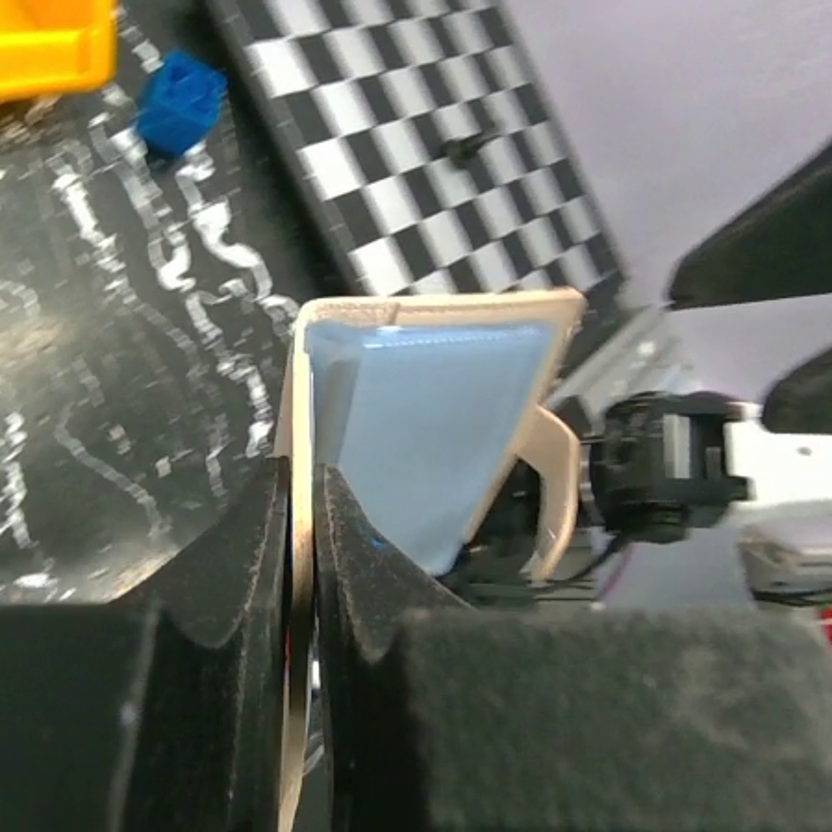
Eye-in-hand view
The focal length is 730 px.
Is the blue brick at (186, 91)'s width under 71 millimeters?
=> yes
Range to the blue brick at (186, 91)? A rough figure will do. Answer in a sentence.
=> In this image, the depth of the blue brick at (186, 91) is roughly 389 millimeters.
